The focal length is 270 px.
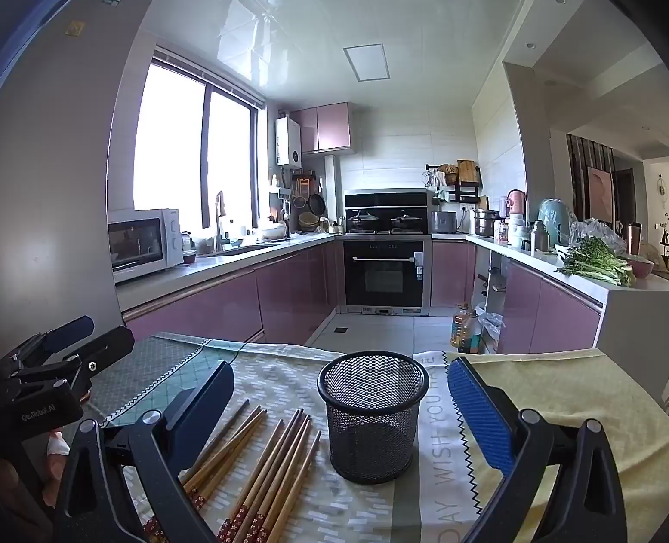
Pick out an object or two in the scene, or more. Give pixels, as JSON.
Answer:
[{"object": "black mesh cup", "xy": [372, 415]}, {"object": "table", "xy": [566, 396]}]

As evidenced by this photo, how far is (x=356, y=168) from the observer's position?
2.83 metres

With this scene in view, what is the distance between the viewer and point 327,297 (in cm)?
241.4

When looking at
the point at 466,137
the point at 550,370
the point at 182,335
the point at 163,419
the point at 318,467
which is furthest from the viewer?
the point at 466,137

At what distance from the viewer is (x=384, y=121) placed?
2626 millimetres

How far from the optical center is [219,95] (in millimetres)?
1704

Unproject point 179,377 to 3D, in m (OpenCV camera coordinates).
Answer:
(-0.245, 0.162, 0.337)

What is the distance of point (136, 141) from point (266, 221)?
1.47 metres

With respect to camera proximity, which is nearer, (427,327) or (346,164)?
(427,327)

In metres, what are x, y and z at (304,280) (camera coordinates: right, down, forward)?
(-0.212, 0.064, 1.851)

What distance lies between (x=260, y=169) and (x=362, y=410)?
2.54 meters

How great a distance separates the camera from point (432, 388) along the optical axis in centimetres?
29.9

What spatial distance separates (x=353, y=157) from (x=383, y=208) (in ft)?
2.45

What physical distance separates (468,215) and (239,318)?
2.51m

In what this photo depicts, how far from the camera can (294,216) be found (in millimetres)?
2792

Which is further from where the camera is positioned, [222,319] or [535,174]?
[535,174]

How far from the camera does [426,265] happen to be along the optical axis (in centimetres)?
229.4

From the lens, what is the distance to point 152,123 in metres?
1.12
